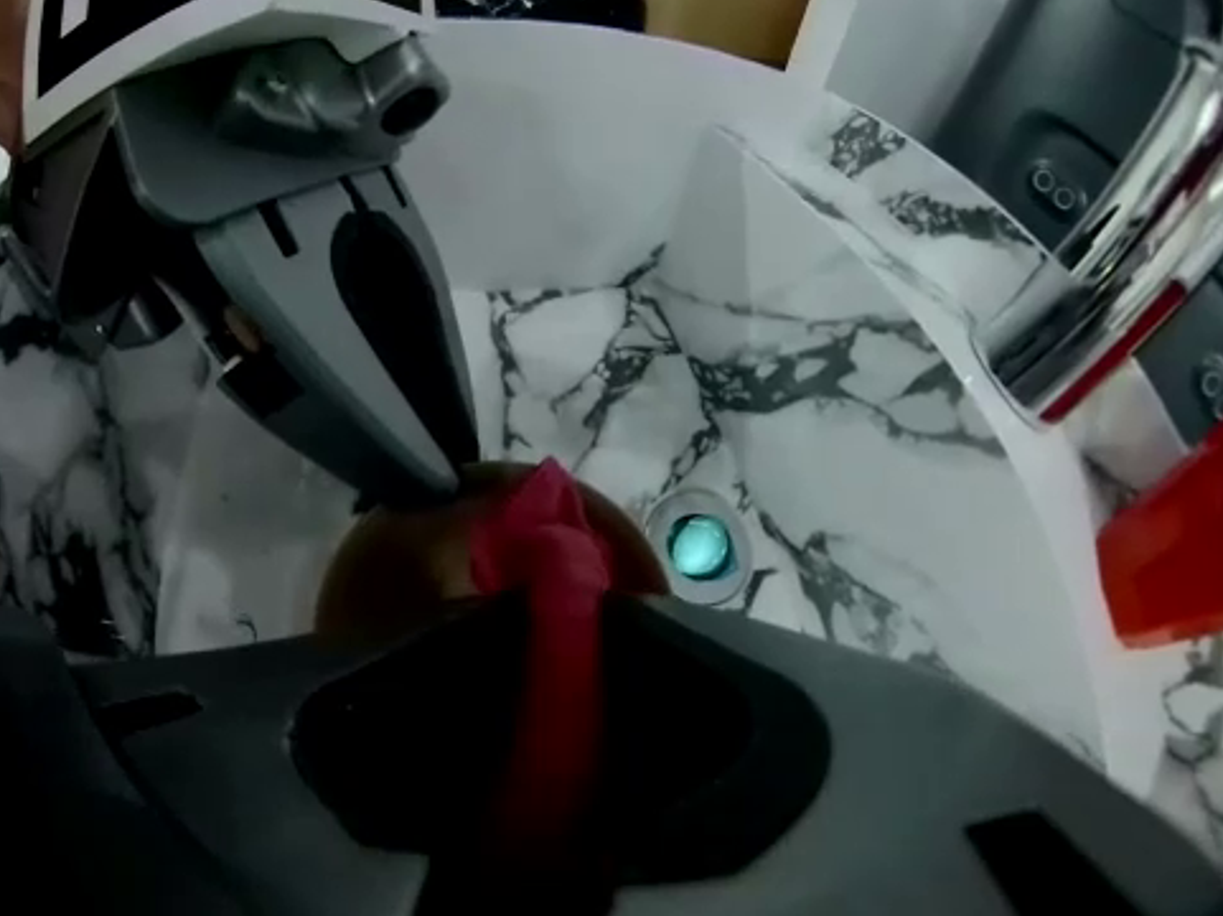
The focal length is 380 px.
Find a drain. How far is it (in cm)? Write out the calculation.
Position in the image: (695, 530)
Opposite edges: (676, 492), (727, 598)
Span in pixels = √((727 - 676)² + (598 - 492)²) = 118 px
Physical span ≈ 6.1 cm
Depth = focal length × physical span / span in pixels = 380 × 6.1 / 118 = 19.6 cm
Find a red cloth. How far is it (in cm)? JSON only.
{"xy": [537, 545], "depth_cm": 11.9}
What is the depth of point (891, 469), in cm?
11.8
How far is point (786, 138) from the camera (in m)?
0.200
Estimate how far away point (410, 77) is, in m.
0.075
